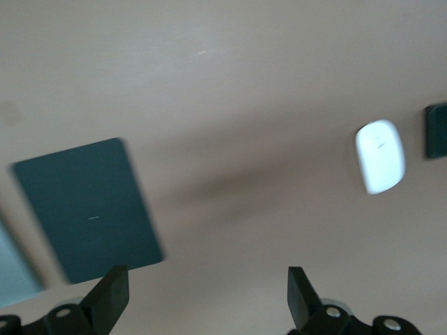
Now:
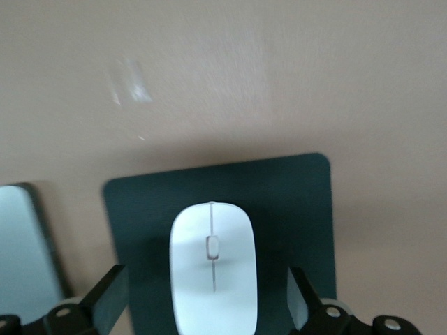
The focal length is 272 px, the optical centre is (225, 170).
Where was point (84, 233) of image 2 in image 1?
[4, 193]
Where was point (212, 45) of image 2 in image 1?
[47, 92]
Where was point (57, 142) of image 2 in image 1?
out of view
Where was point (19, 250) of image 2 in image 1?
out of view
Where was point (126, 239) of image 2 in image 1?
[27, 193]
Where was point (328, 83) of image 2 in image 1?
[110, 104]
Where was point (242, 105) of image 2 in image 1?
[69, 119]
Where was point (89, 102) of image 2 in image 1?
out of view
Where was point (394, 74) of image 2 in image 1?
[143, 95]
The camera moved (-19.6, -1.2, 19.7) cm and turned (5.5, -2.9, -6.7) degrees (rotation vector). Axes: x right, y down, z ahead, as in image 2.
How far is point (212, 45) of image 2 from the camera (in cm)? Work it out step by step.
In image 1: (47, 92)
Lens distortion: small
Corrected for the turn = (47, 92) rotated by (-5.5, 2.9, 6.7) degrees = (78, 103)
Shift in x = 78 - 212 = -134 px
Pixels from centre = 78 - 225 = -147 px
Depth = (focal length × move right - pixels from centre × move ahead) / shift = (272 × (-19.6) - (-147) × 19.7) / (-134) = (-5331.2 - (-2895.9)) / (-134) = -2435.3 / (-134) = 18.2 cm
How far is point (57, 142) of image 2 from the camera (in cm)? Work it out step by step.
In image 1: out of view, so can't triangulate
Estimated depth ≈ 18.3 cm
